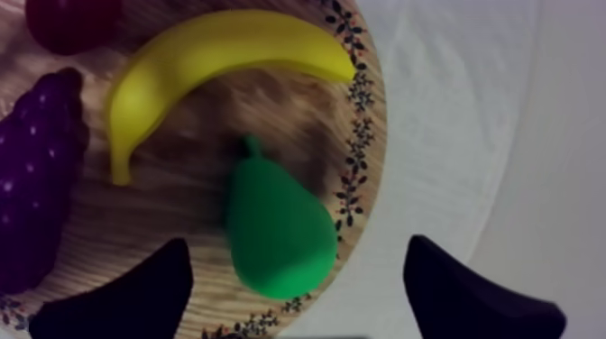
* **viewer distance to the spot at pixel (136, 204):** 18.0 centimeters.
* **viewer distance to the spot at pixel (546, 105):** 33.6 centimeters.
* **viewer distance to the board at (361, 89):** 22.4 centimeters.
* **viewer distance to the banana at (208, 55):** 15.3 centimeters.
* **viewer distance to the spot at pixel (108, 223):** 17.3 centimeters.
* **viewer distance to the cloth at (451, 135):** 29.8 centimeters.
